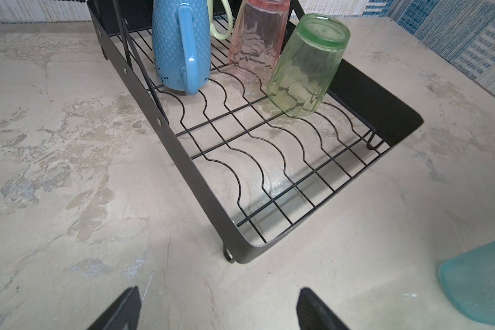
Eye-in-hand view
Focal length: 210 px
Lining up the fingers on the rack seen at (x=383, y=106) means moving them 9.0 inches to the right and 1.7 inches up.
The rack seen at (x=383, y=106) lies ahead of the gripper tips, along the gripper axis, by 9.5 inches.
